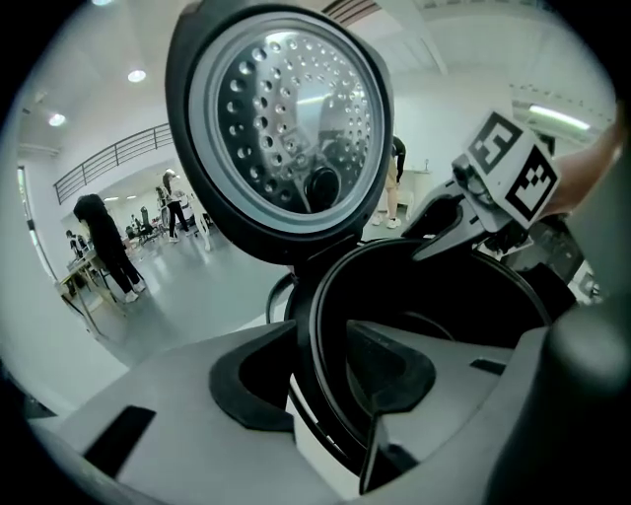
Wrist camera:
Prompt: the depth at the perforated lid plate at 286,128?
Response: I'd say 10.4 cm.

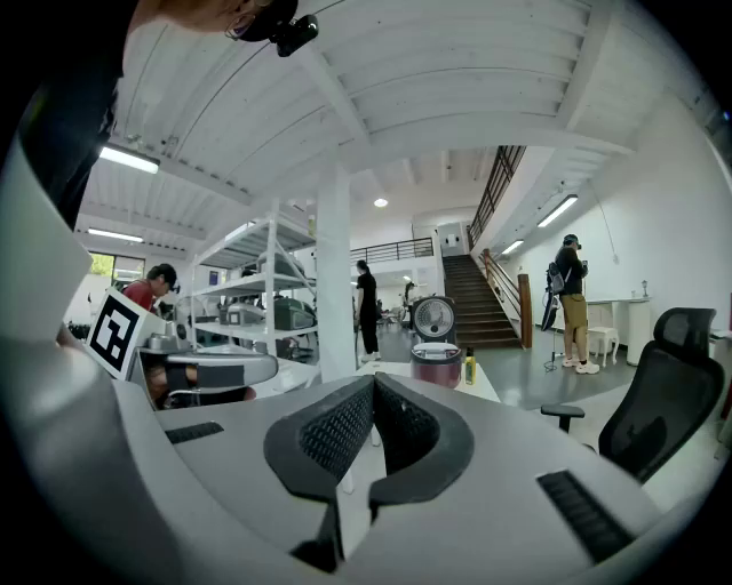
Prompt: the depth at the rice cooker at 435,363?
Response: I'd say 67.5 cm.

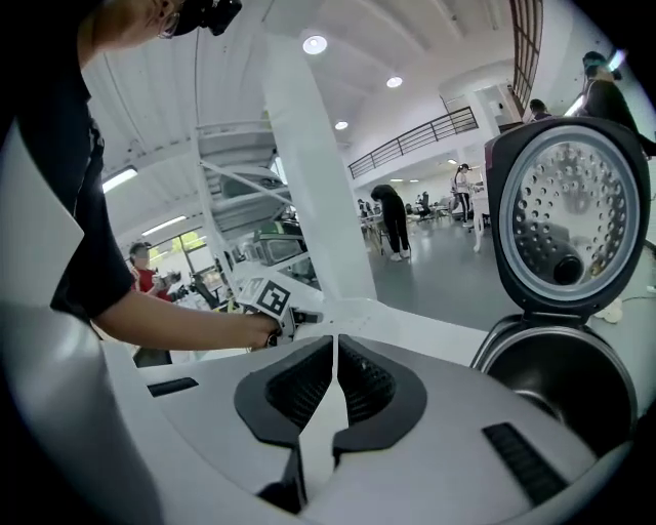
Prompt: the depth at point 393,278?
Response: I'd say 203.4 cm.

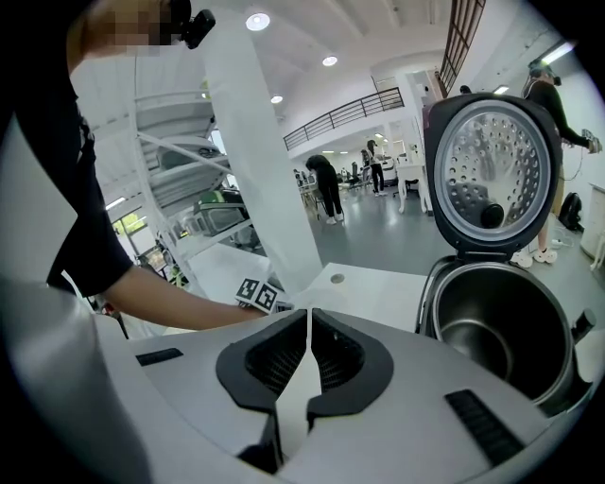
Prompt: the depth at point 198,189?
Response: I'd say 111.2 cm.

